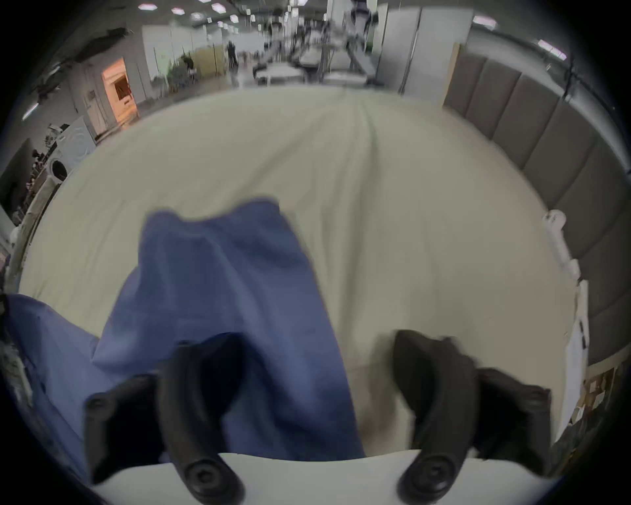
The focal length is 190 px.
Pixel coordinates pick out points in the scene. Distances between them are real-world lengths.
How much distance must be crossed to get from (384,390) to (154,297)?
155 millimetres

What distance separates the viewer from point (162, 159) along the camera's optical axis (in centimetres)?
18.3

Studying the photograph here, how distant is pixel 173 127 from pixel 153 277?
1.200 feet

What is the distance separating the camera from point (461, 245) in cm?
13.2

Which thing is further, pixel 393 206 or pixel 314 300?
pixel 393 206

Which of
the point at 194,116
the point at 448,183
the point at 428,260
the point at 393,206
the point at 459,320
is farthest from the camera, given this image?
the point at 194,116

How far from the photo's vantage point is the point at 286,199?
14.5 centimetres

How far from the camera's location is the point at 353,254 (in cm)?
12.1

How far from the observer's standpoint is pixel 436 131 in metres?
0.308

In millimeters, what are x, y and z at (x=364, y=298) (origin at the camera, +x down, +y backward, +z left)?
(27, -106, -29)

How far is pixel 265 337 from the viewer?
90 millimetres

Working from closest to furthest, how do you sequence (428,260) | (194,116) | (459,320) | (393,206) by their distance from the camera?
(459,320), (428,260), (393,206), (194,116)

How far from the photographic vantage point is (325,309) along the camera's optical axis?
0.103 meters

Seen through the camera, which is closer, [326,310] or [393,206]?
[326,310]

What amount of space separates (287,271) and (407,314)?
0.078m

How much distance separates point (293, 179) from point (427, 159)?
0.194m

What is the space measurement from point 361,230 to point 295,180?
0.075 m

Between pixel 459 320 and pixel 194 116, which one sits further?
pixel 194 116

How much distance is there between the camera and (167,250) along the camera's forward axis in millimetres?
110

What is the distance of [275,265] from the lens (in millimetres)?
112

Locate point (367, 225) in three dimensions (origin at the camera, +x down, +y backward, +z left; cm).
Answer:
(-2.1, -13.6, -3.9)

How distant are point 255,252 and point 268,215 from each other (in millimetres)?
32

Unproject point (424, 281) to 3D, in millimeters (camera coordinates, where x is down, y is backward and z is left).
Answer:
(20, -113, -74)
